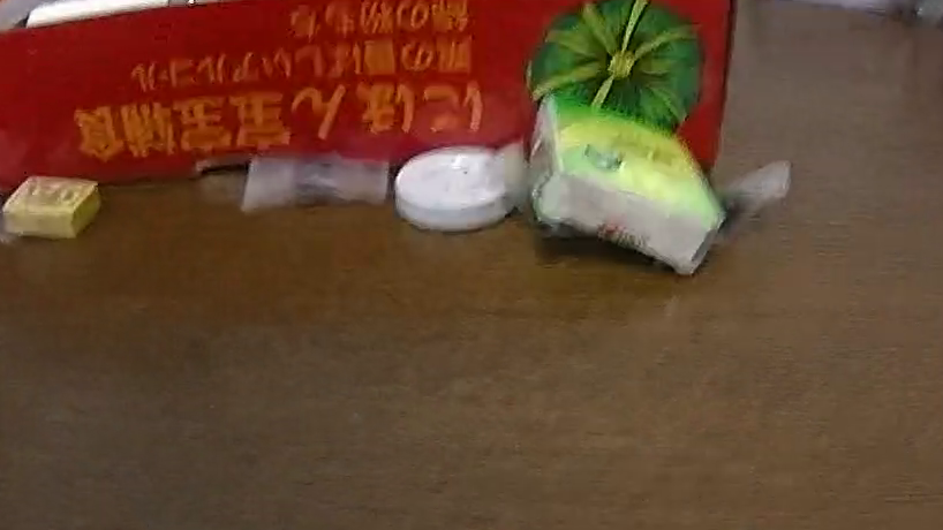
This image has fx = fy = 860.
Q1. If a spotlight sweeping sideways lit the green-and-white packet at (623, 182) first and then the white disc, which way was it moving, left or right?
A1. left

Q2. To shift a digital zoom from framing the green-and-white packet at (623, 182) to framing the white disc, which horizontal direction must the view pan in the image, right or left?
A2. left

